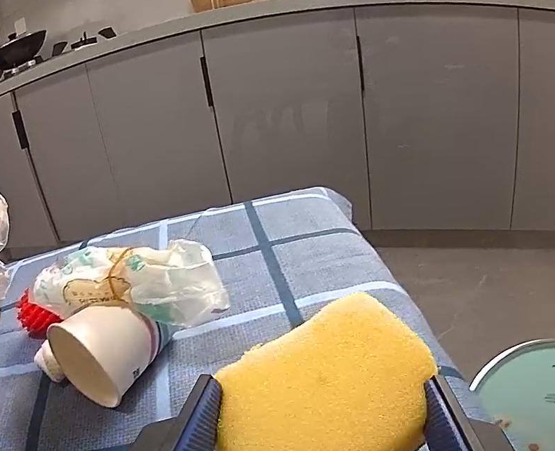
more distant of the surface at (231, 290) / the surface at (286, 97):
surface at (286, 97)
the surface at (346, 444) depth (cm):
9.9
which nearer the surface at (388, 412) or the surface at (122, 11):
surface at (388, 412)
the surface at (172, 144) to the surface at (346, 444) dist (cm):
130.2
